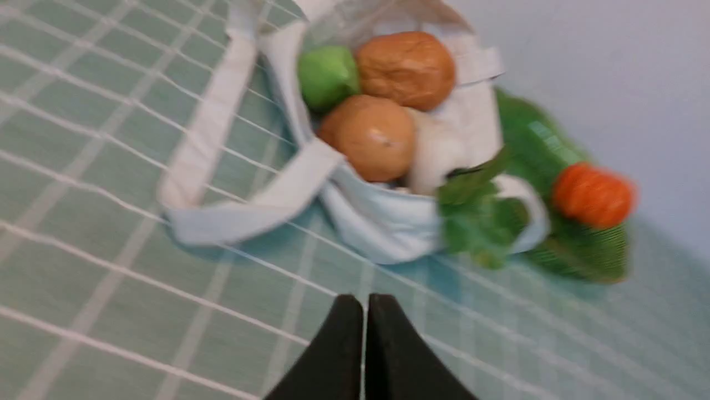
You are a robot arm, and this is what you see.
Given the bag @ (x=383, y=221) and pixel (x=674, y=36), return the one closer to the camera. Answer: The bag @ (x=383, y=221)
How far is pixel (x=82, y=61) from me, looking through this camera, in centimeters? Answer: 30.5 centimeters
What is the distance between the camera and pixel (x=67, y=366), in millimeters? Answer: 196 millimeters
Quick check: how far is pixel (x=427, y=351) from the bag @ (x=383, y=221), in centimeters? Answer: 22.5 centimeters
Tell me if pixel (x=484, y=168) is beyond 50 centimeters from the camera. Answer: No
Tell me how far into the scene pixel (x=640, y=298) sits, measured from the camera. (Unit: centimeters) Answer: 62.2 centimeters
